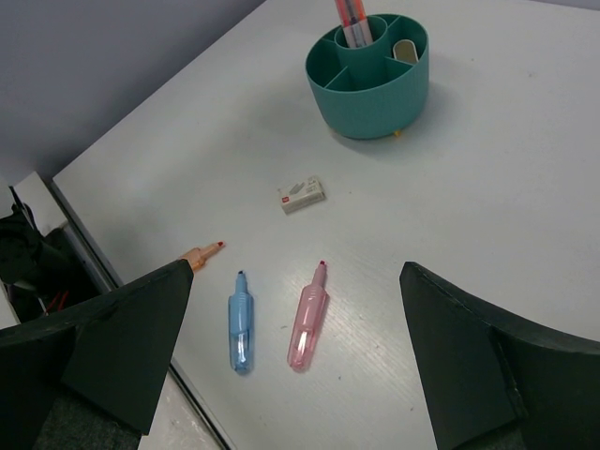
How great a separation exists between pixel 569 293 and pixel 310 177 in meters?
0.30

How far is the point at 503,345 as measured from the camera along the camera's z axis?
71 mm

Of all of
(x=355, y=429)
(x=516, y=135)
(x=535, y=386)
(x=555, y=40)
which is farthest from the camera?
(x=555, y=40)

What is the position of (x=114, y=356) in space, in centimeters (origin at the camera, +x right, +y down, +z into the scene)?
(-4.9, 3.4, 9.3)

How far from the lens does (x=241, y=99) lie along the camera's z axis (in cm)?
62.2

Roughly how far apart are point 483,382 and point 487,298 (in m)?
0.30

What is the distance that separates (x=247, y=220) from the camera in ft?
1.57

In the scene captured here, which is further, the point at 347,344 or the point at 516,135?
the point at 516,135

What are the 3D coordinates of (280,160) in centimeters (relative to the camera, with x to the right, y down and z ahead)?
(-3.9, -8.7, 51.9)

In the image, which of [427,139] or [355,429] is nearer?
[355,429]

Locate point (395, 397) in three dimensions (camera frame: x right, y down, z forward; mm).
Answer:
(77, 156, 324)

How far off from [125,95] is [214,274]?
496mm

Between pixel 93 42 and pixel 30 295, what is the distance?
1.490 ft

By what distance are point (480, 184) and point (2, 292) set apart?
0.68 meters

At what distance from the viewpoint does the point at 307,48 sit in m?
0.64

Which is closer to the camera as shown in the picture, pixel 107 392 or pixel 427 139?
pixel 107 392

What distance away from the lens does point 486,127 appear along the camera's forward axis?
0.44m

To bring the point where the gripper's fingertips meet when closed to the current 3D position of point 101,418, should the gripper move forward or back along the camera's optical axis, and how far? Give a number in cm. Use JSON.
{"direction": "back", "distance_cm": 6.2}

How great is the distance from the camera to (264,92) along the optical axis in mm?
614

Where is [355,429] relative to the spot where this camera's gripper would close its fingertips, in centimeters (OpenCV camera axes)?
(4.7, 16.3, 17.1)

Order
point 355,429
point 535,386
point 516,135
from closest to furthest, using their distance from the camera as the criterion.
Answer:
point 535,386 → point 355,429 → point 516,135

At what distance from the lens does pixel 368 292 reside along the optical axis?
381 mm

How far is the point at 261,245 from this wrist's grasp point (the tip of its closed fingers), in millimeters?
309

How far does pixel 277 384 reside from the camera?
36.0cm

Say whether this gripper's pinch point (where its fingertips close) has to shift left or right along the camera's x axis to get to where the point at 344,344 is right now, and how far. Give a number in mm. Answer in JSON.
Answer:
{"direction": "right", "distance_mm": 41}

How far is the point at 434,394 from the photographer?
0.357ft

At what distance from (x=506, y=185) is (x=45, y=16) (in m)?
0.74
